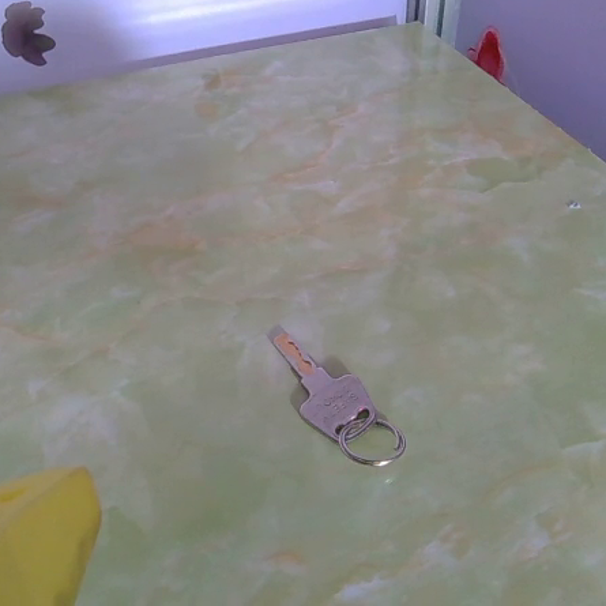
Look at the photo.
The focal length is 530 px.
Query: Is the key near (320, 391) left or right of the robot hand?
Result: left
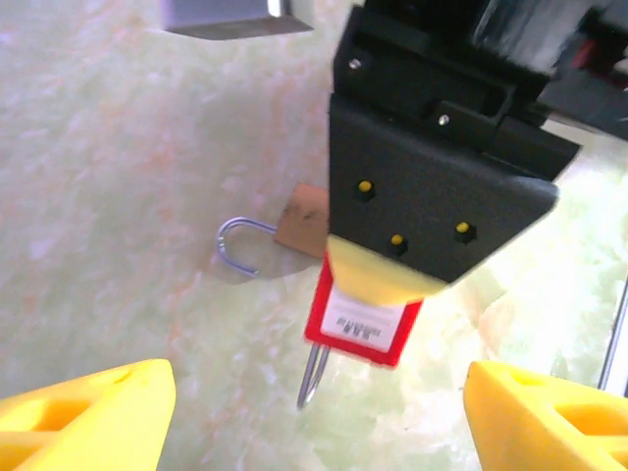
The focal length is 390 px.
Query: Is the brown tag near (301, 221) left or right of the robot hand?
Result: left
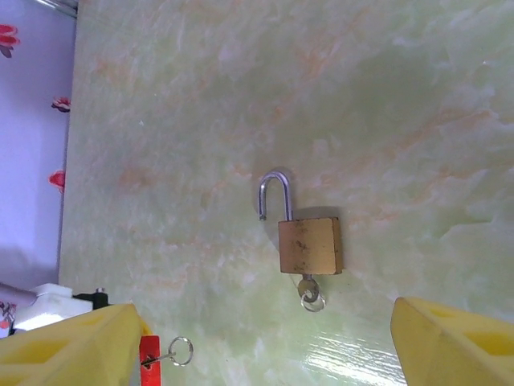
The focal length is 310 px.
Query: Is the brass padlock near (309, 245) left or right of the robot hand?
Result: right
